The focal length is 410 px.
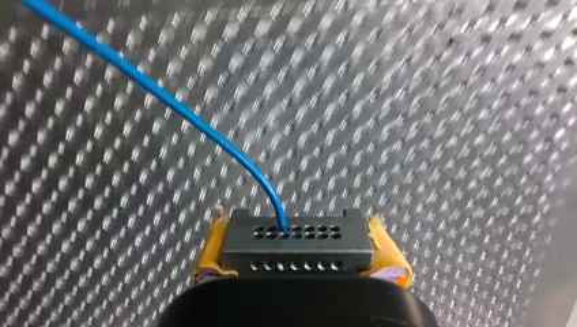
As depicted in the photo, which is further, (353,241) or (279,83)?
(279,83)

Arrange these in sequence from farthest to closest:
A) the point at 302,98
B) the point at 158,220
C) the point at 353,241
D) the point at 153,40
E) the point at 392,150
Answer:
the point at 158,220 > the point at 392,150 > the point at 302,98 > the point at 153,40 > the point at 353,241

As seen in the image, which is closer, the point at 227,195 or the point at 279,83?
the point at 279,83

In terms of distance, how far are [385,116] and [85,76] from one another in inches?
7.93

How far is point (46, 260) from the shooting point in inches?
13.47

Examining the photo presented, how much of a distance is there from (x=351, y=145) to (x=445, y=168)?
7.6 centimetres

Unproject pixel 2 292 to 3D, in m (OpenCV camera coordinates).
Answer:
(-0.253, 0.103, 0.359)

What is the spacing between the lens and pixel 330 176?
1.023 ft

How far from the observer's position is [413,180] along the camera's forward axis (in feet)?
1.04

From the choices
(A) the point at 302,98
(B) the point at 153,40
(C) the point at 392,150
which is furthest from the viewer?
(C) the point at 392,150

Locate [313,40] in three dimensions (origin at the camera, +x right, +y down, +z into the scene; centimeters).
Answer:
(1.5, -8.5, 25.8)

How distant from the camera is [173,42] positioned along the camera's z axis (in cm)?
25.6

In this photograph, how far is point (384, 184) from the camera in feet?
1.04

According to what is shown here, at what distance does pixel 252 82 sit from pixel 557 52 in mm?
201

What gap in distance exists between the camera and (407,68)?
0.27m

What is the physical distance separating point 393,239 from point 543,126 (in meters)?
0.14

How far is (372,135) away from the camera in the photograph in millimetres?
295

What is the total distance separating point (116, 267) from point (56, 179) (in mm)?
93

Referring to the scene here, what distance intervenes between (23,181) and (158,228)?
0.10m

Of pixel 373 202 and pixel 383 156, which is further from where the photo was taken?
pixel 373 202

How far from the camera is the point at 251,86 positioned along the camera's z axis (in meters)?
0.27

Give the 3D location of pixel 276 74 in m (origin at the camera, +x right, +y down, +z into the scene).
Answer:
(-0.009, -0.066, 0.269)

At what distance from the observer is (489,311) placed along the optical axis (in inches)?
15.77
